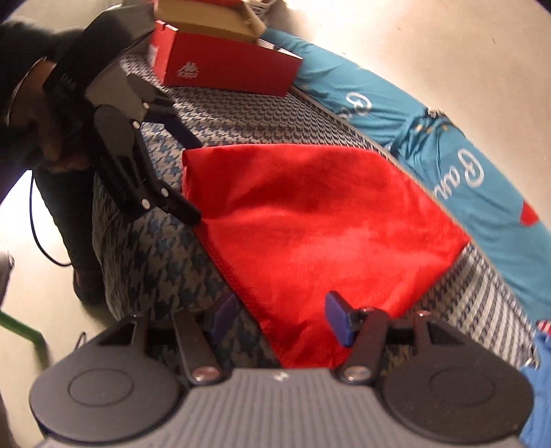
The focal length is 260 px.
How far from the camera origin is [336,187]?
13.10 inches

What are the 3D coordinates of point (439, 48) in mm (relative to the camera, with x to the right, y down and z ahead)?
(412, -501, 436)

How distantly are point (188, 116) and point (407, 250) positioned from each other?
15.46 inches

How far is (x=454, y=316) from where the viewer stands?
0.914 ft

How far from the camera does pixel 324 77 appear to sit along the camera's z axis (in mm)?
625

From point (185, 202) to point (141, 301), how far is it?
0.088 meters

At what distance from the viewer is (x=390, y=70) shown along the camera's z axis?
1.853 ft

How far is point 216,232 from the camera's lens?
0.221 m

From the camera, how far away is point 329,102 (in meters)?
0.623

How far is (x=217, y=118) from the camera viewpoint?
402 mm

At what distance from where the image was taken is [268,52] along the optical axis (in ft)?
1.530

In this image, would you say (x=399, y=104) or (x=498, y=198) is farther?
(x=399, y=104)

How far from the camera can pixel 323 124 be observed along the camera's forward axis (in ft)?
1.795

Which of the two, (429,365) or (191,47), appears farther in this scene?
(191,47)

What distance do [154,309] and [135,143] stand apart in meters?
0.128

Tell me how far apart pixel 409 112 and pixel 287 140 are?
32.5 cm

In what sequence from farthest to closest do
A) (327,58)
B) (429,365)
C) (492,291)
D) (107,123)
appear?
(327,58)
(492,291)
(107,123)
(429,365)

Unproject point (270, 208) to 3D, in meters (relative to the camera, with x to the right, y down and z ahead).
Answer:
(-0.013, -0.033, 0.269)

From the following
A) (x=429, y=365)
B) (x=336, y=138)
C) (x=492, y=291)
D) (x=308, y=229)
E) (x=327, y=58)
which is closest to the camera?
(x=429, y=365)

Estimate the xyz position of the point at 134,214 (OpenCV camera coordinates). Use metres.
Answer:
(-0.100, -0.017, 0.152)

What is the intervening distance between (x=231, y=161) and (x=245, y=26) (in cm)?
70.7

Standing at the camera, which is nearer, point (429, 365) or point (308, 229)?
point (429, 365)

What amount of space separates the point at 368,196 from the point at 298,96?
48.7 centimetres
